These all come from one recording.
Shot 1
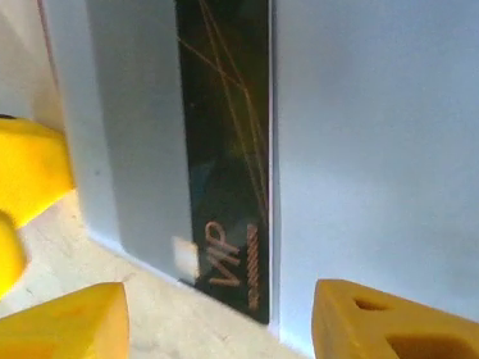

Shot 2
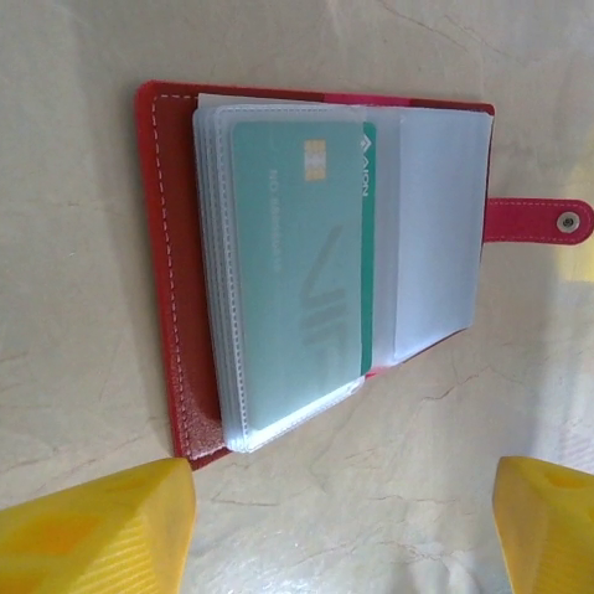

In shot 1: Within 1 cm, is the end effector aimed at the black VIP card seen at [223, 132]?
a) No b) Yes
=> a
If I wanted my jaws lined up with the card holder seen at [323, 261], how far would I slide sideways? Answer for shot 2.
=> 0.5 cm left.
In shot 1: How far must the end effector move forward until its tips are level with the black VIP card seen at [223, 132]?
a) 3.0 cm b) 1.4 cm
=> a
